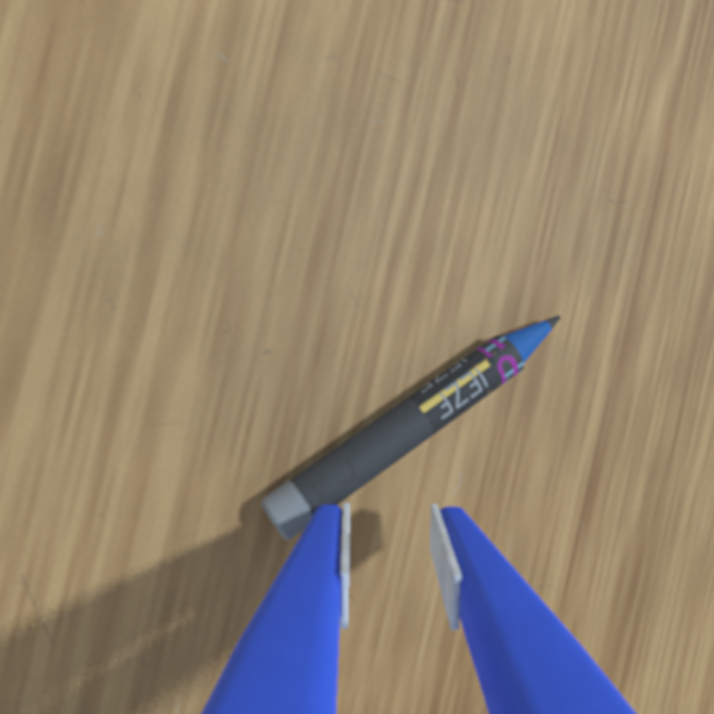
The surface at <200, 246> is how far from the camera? About 0.155 metres
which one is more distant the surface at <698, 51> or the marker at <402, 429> The surface at <698, 51>
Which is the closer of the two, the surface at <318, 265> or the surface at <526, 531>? The surface at <318, 265>
